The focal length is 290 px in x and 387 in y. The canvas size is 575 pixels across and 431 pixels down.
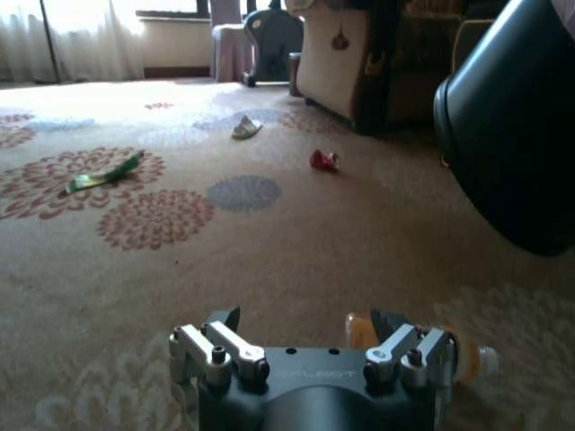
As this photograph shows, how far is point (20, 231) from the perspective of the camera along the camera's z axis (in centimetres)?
74.9

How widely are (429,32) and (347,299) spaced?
1.295m

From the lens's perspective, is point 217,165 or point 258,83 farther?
point 258,83

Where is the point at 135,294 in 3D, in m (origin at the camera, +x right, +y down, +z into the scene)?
(-0.305, 0.113, 0.571)

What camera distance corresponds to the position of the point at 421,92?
5.087 ft

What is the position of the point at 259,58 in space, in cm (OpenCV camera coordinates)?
(-30.9, -118.0, 287.7)

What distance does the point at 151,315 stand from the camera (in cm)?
52.9

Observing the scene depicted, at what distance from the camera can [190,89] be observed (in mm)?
2688

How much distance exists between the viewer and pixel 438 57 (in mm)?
1484

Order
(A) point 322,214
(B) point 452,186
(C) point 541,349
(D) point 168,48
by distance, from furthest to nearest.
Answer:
(D) point 168,48 > (B) point 452,186 > (A) point 322,214 > (C) point 541,349

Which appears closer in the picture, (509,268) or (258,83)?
(509,268)

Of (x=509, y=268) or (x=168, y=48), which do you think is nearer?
(x=509, y=268)

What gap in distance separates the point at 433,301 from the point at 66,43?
377.4 cm

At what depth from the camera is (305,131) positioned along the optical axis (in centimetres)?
155.5

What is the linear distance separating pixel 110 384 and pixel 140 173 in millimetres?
768

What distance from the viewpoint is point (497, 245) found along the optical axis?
728 millimetres

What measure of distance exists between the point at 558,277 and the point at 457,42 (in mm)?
752

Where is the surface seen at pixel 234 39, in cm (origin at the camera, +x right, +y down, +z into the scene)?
(-57.9, -140.0, 303.6)

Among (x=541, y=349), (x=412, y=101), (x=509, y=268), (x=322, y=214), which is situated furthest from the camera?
(x=412, y=101)

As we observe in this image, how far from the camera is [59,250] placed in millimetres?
684

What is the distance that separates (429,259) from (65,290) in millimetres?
780

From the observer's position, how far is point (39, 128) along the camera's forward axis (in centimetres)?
152.5

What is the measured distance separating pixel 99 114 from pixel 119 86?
44.82 inches
